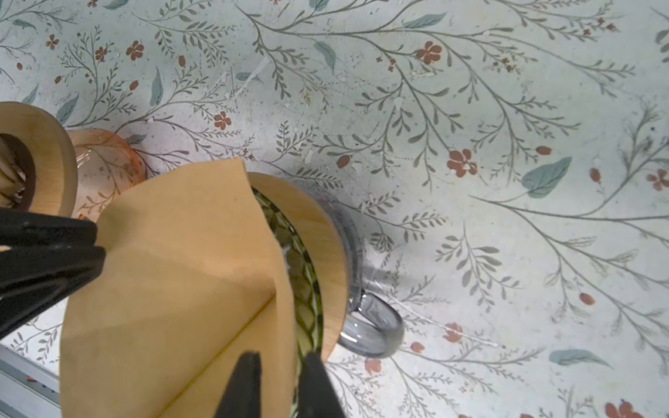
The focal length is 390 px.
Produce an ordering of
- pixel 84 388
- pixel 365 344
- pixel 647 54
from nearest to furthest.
pixel 84 388 < pixel 365 344 < pixel 647 54

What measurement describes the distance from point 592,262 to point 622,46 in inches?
5.08

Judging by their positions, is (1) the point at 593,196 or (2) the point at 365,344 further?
(1) the point at 593,196

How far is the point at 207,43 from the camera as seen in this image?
0.303m

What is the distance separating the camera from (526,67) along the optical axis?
27.4cm

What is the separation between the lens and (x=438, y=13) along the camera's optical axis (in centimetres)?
27.9

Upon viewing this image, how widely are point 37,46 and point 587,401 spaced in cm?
49.9

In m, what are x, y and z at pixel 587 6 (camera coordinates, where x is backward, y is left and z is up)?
(-0.267, -0.163, 0.126)

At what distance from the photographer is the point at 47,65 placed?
0.324 m

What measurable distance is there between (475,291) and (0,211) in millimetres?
263

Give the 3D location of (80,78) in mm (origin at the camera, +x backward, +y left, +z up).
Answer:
(-320, 232, 110)

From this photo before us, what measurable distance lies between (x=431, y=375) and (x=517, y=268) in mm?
86

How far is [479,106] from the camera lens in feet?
0.914

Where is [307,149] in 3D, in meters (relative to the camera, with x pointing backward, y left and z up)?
(-0.295, 0.022, 0.043)

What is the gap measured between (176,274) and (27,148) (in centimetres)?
15.2

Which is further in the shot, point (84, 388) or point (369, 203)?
point (369, 203)

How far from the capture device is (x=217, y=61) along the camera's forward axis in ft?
0.992

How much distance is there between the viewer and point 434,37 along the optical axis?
280 millimetres

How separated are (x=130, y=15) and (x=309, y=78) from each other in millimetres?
176

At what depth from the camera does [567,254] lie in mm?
276

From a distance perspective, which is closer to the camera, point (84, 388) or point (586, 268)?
point (84, 388)

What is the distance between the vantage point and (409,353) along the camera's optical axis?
29.0cm

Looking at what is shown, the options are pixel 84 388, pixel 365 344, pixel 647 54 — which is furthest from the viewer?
pixel 647 54
